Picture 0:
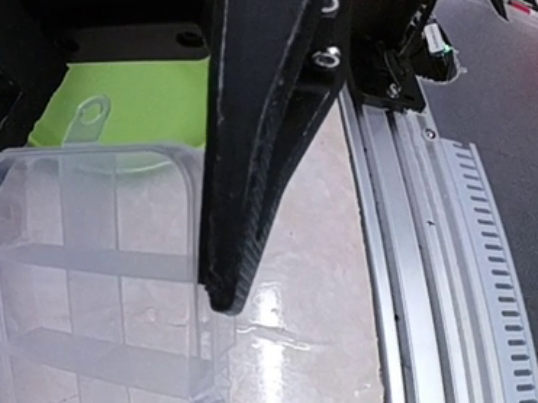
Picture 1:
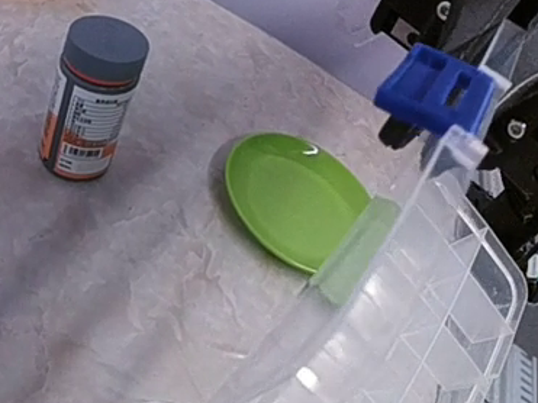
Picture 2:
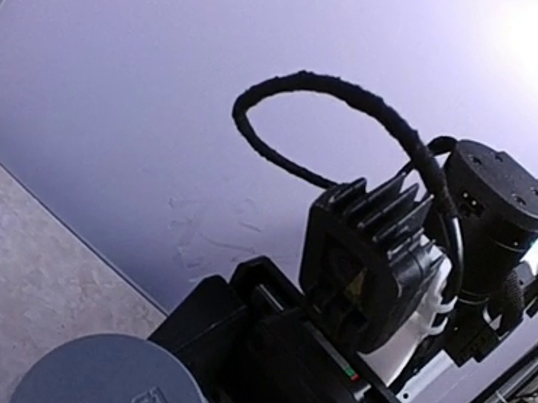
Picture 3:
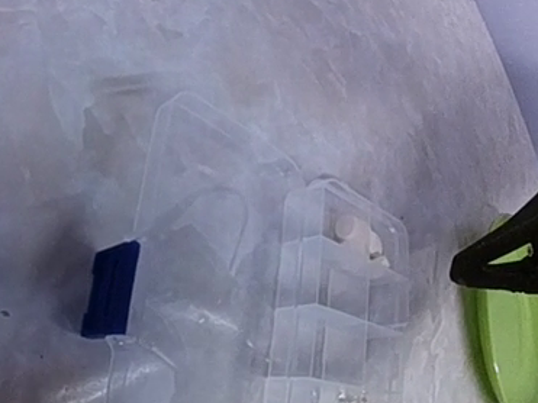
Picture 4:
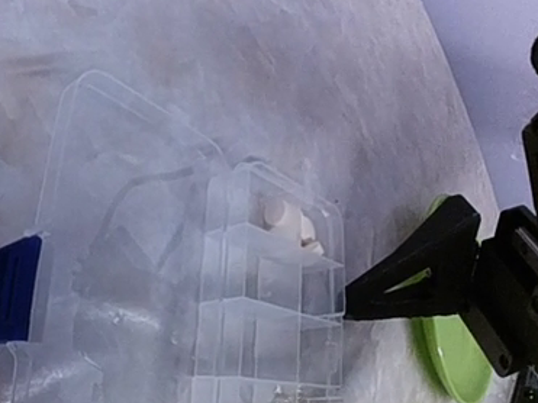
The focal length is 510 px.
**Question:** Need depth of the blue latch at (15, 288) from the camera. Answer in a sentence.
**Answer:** The distance between the lens and the blue latch at (15, 288) is 10.7 cm.

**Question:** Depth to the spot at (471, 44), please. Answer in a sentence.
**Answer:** In camera coordinates, the spot at (471, 44) has a depth of 61.7 cm.

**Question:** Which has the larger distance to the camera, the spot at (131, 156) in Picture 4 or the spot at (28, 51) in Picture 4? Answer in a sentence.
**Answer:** Measured from the camera, the farther of the spot at (131, 156) in Picture 4 and the spot at (28, 51) in Picture 4 is the spot at (131, 156) in Picture 4.

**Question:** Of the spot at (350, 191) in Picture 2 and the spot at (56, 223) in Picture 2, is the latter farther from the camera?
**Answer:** yes

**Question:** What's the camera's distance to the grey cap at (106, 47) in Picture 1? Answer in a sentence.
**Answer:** Relative to the camera, the grey cap at (106, 47) in Picture 1 sits at a depth of 28.0 cm.

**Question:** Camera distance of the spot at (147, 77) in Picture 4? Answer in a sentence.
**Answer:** Relative to the camera, the spot at (147, 77) in Picture 4 sits at a depth of 17.8 cm.

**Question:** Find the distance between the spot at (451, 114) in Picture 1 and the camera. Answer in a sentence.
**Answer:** By my estimate, the spot at (451, 114) in Picture 1 is 8.6 cm from the camera.

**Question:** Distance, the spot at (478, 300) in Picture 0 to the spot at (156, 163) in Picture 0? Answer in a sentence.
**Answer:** Taking depth into account, the spot at (478, 300) in Picture 0 and the spot at (156, 163) in Picture 0 are 29.9 cm apart.

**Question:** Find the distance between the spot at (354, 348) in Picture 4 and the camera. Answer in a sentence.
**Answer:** In camera coordinates, the spot at (354, 348) in Picture 4 has a depth of 24.3 cm.

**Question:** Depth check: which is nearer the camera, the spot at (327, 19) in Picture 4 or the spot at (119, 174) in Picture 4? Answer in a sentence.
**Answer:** Of the spot at (327, 19) in Picture 4 and the spot at (119, 174) in Picture 4, the camera is closer to the spot at (119, 174) in Picture 4.

